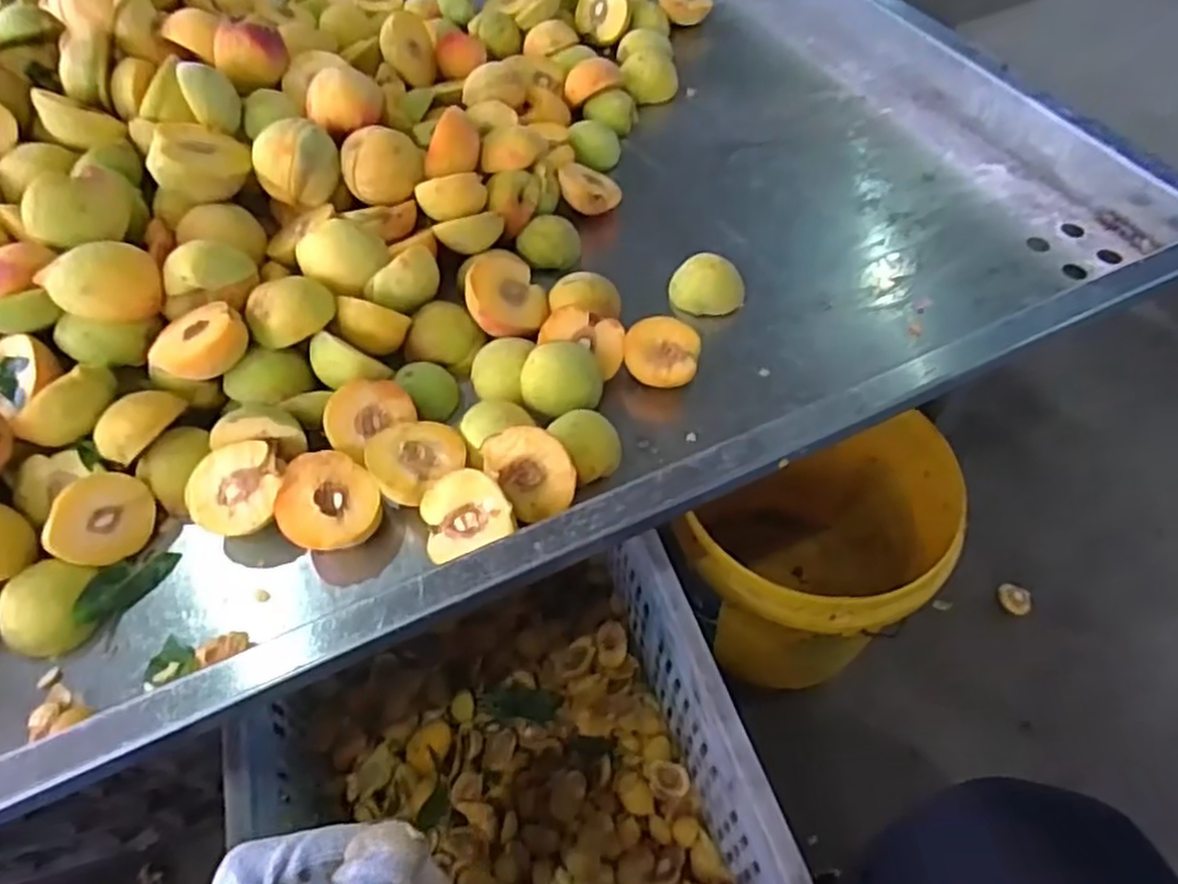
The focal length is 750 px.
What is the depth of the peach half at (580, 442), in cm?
52.8
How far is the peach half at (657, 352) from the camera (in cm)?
57.5
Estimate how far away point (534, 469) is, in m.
0.488
